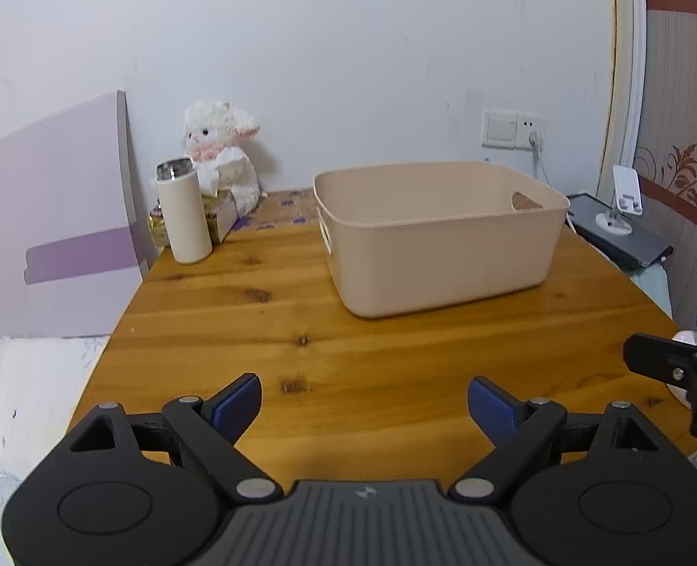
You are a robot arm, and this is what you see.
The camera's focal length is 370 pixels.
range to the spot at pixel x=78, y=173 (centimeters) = 61
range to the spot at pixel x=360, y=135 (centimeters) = 74
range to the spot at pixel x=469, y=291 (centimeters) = 39
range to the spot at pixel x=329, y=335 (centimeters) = 38
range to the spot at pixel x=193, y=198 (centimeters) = 49
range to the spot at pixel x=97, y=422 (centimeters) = 8
